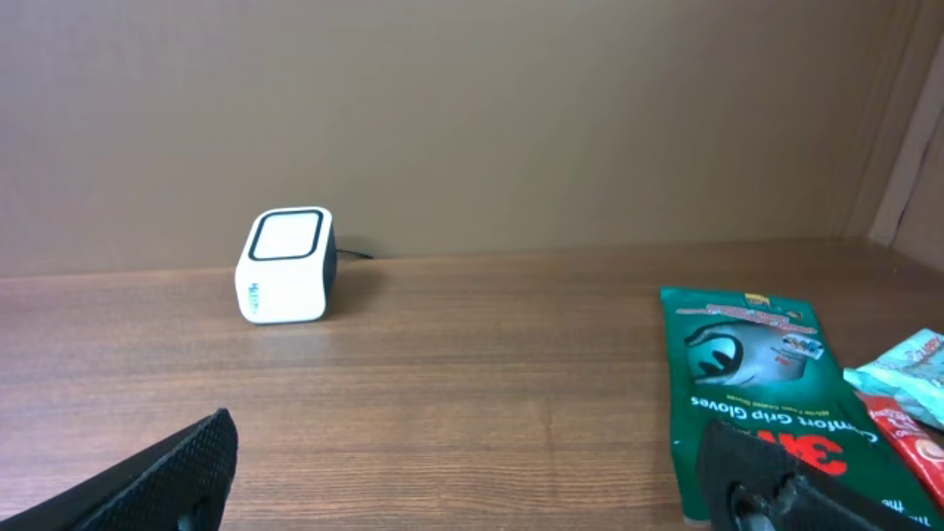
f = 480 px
How far is the packet at (755,373) from the end of the gripper fingers? (Unit: centimetres) A rough figure will do. Don't use digits.
=> thirty-six centimetres
